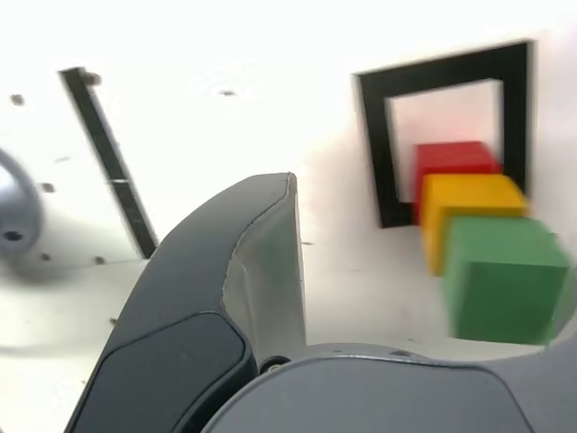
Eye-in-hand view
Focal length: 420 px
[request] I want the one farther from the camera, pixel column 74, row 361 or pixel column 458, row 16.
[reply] Pixel column 74, row 361
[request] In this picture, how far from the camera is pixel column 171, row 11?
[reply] About 9.9 inches
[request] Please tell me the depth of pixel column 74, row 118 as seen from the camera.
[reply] About 11.6 inches
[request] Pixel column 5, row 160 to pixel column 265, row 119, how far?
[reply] About 7.9 inches
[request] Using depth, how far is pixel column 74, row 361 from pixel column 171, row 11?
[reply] About 13.6 inches
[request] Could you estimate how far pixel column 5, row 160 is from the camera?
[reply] About 12.4 inches
